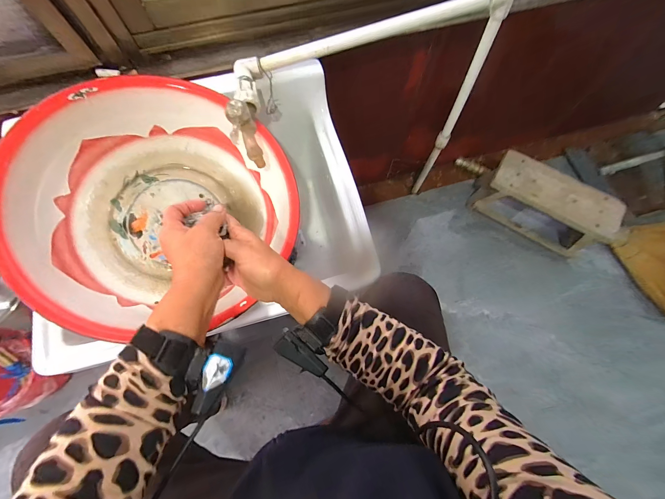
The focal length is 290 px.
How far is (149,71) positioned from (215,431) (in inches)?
32.96

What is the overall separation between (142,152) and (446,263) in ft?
2.79

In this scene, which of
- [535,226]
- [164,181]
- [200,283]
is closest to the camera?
[200,283]

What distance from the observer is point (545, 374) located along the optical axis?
32.99 inches

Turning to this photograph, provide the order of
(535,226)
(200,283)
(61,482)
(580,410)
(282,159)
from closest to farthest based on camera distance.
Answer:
(61,482)
(200,283)
(282,159)
(580,410)
(535,226)

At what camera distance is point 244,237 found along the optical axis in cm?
35.9

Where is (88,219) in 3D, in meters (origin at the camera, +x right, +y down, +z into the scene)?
(-0.396, -0.049, 0.477)

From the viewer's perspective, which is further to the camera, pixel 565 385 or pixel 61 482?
pixel 565 385

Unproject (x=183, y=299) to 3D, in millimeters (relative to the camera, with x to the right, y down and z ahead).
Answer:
(-147, 50, 291)

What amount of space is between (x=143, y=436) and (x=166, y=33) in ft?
1.90

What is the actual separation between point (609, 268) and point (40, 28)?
1428 mm

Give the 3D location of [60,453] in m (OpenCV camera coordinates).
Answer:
(-0.198, 0.148, 0.214)

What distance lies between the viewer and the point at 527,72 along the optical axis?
125.6cm

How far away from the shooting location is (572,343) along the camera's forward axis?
85.8cm

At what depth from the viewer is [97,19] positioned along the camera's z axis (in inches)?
17.19

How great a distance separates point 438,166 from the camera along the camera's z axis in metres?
1.05

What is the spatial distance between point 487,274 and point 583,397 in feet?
1.37

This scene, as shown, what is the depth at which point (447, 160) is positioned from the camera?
40.96 inches

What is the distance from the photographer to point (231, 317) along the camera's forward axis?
1.395ft

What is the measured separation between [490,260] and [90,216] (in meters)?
1.03

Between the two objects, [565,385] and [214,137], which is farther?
[565,385]

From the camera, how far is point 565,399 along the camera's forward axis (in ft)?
2.72

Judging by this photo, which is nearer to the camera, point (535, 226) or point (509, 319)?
point (509, 319)
